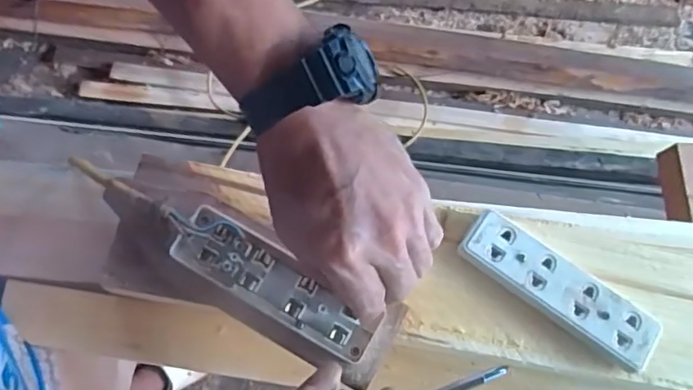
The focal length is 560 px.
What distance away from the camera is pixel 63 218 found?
1.429 feet

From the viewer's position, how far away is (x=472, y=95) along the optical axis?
1.514 metres

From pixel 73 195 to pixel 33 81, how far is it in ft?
4.128

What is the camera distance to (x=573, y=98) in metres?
1.517

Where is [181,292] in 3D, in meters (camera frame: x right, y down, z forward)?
(-0.112, 0.066, 0.375)

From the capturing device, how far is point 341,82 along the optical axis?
0.923ft

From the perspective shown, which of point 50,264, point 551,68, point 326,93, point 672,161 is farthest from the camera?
point 551,68

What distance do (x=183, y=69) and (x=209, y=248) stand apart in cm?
124.6

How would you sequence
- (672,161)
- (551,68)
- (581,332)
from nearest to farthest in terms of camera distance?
(581,332) < (672,161) < (551,68)

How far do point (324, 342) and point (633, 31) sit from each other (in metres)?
1.603

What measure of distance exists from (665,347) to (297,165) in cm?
29.5

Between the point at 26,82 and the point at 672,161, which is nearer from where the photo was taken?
the point at 672,161

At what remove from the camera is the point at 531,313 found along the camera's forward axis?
39.0cm

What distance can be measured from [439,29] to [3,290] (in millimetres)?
1400

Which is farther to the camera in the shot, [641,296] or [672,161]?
[672,161]

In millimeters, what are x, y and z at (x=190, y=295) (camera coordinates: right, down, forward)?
(-106, 68, 376)

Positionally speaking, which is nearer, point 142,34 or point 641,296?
point 641,296

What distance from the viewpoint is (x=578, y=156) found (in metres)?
1.391

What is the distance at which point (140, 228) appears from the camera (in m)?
0.381

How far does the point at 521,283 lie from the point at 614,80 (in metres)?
1.280

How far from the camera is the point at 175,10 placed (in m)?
0.294

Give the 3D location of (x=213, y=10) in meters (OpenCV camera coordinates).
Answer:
(-0.066, -0.092, 0.279)

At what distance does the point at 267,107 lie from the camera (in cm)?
29.5
